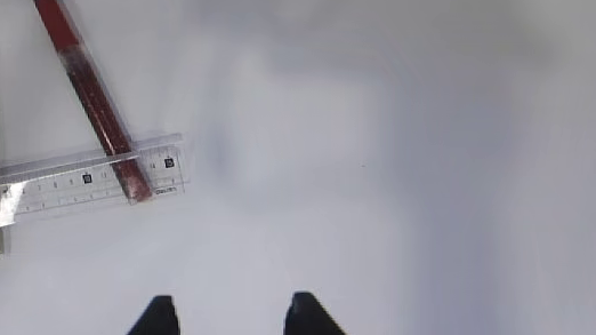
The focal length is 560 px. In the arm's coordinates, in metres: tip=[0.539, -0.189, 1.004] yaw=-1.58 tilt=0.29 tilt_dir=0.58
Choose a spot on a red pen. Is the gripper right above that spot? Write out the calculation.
Red pen: pixel (74, 58)
Where the gripper would land: (277, 170)
Gap right in the picture ~ -0.119 m
Gap up in the picture ~ 0.063 m
Picture right, in the arm's axes = (cos(yaw), sin(yaw)) = (cos(-1.58), sin(-1.58)) = (-0.009, -1.000)
Picture up, in the arm's axes = (-sin(yaw), cos(yaw)) = (1.000, -0.009)
Move = gap right * picture right + gap up * picture up = -0.119 * (-0.009, -1.000) + 0.063 * (1.000, -0.009) = (0.064, 0.118) m
Goal = tip + move = (0.539, -0.189) + (0.064, 0.118) = (0.603, -0.071) m
Distance to move = sqrt(0.064**2 + 0.118**2) = 0.134 m
Lined up (within 0.02 m)? 0.134 >= 0.02, so no
